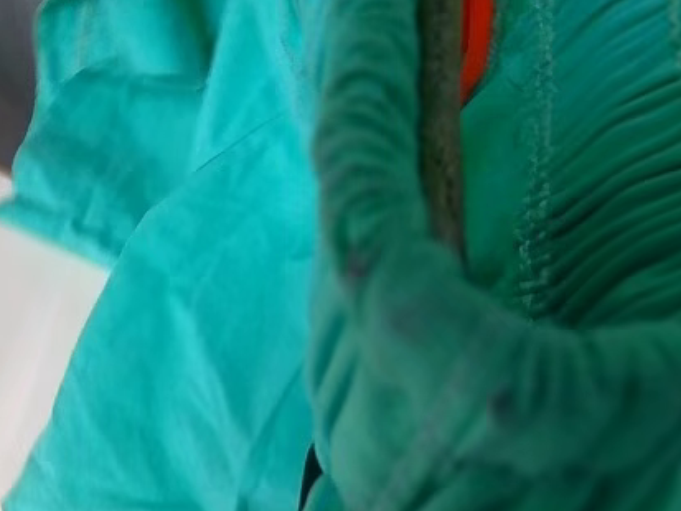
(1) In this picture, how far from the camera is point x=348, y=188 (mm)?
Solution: I'd estimate 70 mm.
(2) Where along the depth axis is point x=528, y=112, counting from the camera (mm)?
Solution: Close to 95 mm.
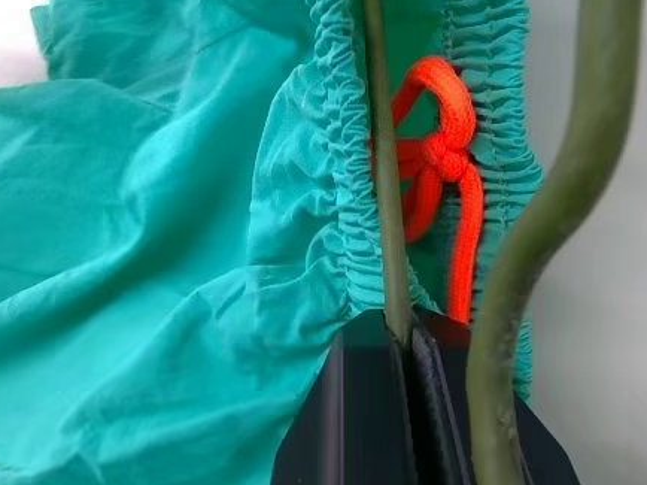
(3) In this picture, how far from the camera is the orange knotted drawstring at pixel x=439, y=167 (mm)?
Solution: I'd estimate 104 mm.
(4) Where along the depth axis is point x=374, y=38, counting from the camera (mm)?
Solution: Close to 103 mm.
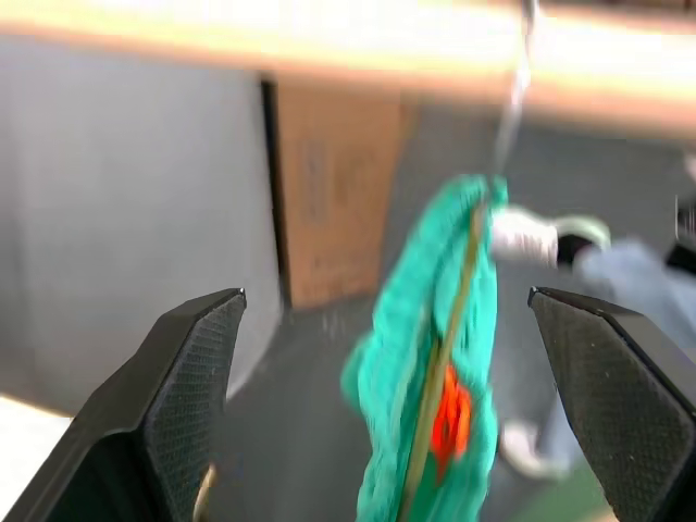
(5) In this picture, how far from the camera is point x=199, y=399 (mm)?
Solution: I'd estimate 78 mm.
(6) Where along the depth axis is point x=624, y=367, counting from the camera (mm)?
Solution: Close to 72 mm.
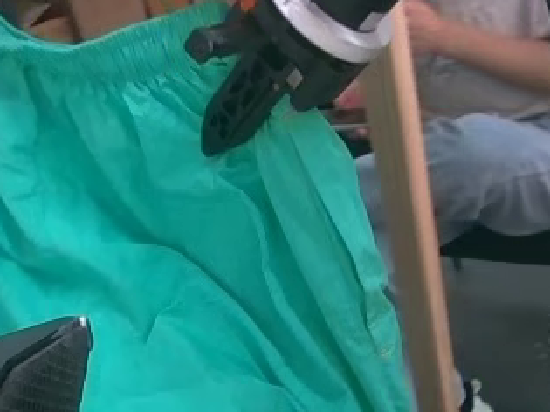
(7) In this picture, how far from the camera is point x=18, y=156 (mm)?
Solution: I'd estimate 382 mm.
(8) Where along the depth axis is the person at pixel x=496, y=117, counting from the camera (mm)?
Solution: Close to 1048 mm.
